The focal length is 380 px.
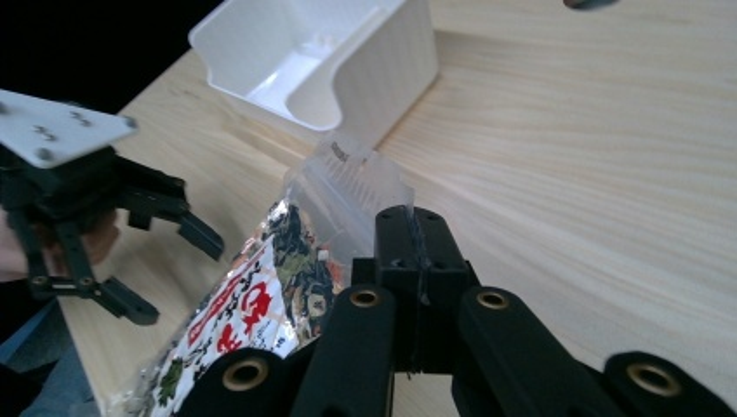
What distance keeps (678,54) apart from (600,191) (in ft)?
0.424

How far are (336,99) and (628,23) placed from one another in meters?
0.243

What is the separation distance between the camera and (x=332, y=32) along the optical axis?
1.371 feet

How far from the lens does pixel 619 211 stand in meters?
0.220

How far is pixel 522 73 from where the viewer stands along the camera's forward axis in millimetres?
311

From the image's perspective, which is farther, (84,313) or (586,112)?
(84,313)

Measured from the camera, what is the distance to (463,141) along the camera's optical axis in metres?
0.294

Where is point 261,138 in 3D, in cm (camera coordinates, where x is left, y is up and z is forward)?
(11.3, 7.4, 40.1)

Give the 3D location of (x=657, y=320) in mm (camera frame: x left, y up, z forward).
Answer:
(-143, -55, 184)

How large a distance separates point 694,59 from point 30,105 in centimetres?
43.0

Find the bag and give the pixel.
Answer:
[263,296]

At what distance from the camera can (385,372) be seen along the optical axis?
0.054 meters

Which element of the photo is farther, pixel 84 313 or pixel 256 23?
pixel 256 23

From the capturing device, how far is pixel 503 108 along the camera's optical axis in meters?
0.298

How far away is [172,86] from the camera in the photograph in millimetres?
571

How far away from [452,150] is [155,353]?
279 millimetres

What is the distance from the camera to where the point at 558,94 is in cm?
28.5

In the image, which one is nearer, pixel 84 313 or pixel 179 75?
pixel 84 313
